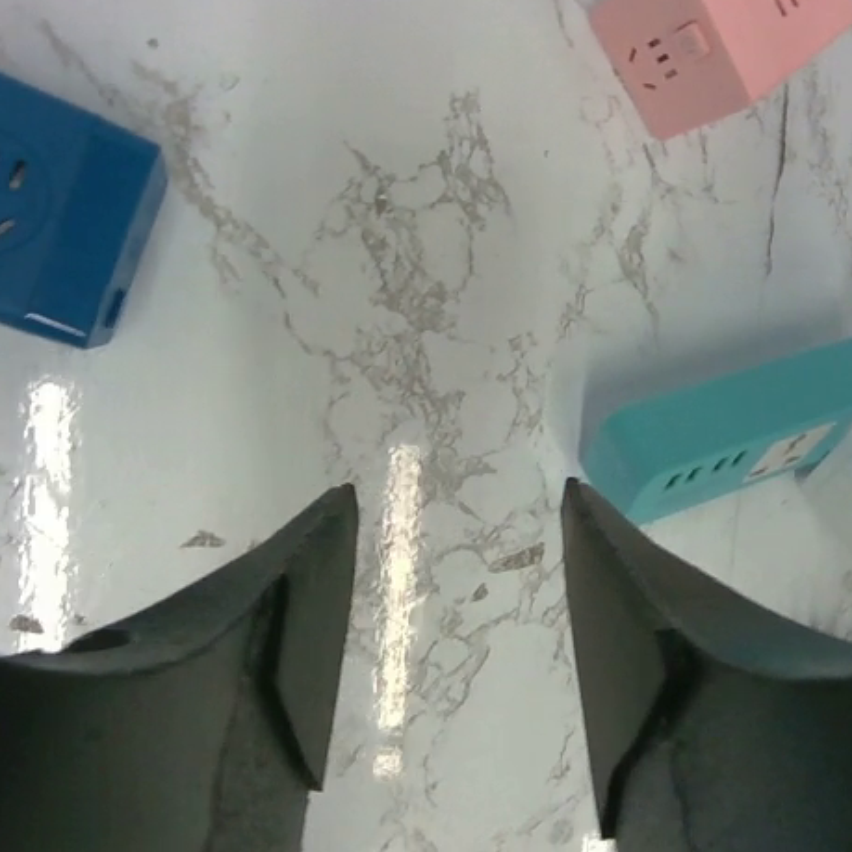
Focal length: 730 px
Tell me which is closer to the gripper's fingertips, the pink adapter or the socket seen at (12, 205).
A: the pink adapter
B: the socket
B: the socket
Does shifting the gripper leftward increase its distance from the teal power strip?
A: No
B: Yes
B: Yes
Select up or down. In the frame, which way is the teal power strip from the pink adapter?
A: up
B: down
B: down
